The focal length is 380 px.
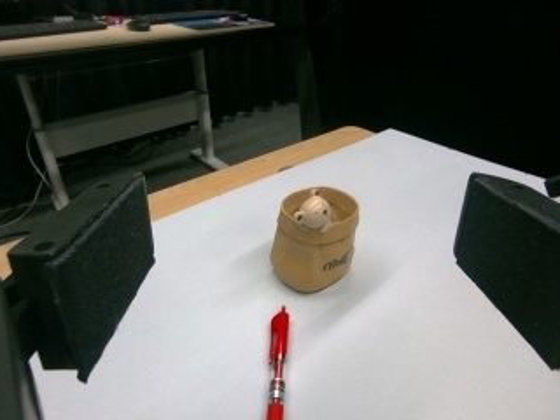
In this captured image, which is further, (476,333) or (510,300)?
(476,333)

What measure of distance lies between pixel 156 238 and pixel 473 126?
100.7 cm

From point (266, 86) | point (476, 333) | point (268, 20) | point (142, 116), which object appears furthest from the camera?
point (266, 86)

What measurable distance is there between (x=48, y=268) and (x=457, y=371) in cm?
31.8

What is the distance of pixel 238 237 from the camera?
1.469ft

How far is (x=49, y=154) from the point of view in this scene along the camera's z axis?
154.1 centimetres

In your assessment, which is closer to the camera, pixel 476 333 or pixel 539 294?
pixel 539 294

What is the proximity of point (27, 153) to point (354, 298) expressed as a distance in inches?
69.82

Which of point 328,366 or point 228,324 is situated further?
point 228,324

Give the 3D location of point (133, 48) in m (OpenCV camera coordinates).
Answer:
(-0.431, -0.478, 1.109)

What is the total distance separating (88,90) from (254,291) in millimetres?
1951

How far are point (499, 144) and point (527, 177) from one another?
0.544 m

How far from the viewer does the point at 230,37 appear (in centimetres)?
129.7

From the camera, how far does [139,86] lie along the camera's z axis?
6.900 feet

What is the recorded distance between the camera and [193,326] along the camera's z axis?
336 millimetres

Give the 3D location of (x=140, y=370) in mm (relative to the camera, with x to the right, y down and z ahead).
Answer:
(-110, 127, 298)

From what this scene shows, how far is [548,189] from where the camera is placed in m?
0.434

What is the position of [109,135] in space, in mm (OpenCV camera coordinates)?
(-792, -345, 1747)

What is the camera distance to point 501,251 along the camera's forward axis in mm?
86

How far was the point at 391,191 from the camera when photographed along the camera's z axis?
0.542 metres

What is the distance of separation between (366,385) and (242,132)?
7.749ft

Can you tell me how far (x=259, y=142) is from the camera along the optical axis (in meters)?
2.398

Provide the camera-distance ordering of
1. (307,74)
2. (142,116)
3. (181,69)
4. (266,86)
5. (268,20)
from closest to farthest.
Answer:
1. (307,74)
2. (142,116)
3. (181,69)
4. (268,20)
5. (266,86)
